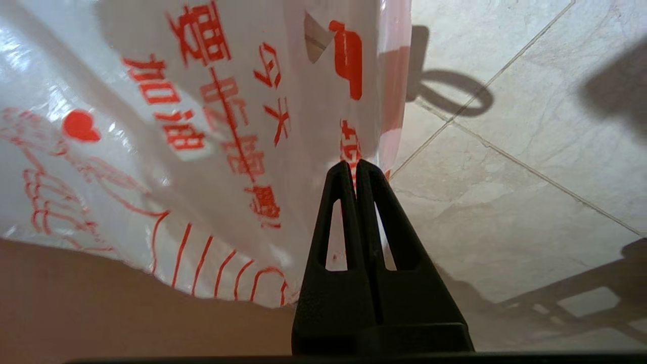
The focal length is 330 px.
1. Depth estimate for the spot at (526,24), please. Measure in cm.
21.9 cm or so.
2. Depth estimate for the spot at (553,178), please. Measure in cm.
32.2 cm or so.
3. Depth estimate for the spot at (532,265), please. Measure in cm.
43.3 cm or so.
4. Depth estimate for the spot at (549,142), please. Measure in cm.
29.0 cm or so.
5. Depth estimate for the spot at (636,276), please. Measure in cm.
43.7 cm or so.
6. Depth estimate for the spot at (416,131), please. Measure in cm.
28.7 cm or so.
